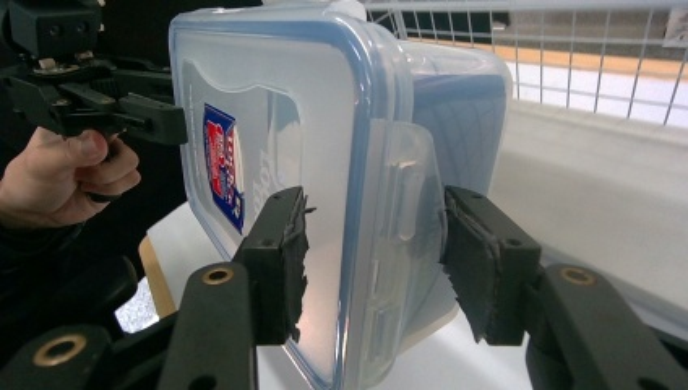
Depth estimate for pixel (361,46), please.
A: 0.02 meters
B: 0.04 meters
C: 0.08 meters
-> C: 0.08 meters
how much further back is pixel (523,142) compared to pixel (156,112)
A: 0.13 meters
B: 0.07 meters
-> A: 0.13 meters
For the log: distance between pixel (156,112) and pixel (361,46)?
A: 0.08 meters
B: 0.17 meters
C: 0.11 meters
-> B: 0.17 meters
Give the depth of pixel (54,59) relative to the camera.
A: 0.24 meters
B: 0.35 meters
C: 0.17 meters
D: 0.11 meters
-> A: 0.24 meters
Can you tell me which is farther away, pixel (349,216) or pixel (539,231)?
A: pixel (539,231)
B: pixel (349,216)
-> A: pixel (539,231)
